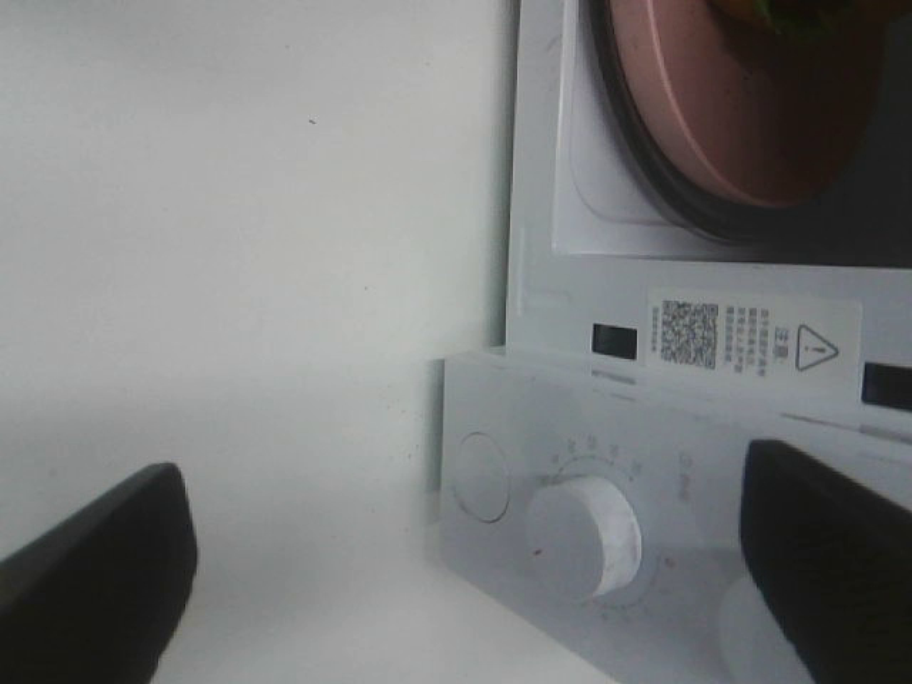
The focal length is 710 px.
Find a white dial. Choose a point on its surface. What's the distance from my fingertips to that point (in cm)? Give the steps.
Where the fingertips would meet: pixel (457, 501), depth ≈ 12.0 cm
White dial: pixel (579, 535), depth ≈ 22.3 cm
Ahead = object depth - fingertip depth = 22.3 - 12.0 = 10.3 cm
Right of the fingertips ≈ 3.8 cm
Down from the fingertips ≈ 3.7 cm
Straight-line distance = √(ahead² + right² + down²) = √(10.3² + 3.8² + 3.7²) = 11.6 cm
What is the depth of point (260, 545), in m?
0.28
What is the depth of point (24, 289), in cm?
22.2
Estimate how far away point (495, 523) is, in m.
0.28
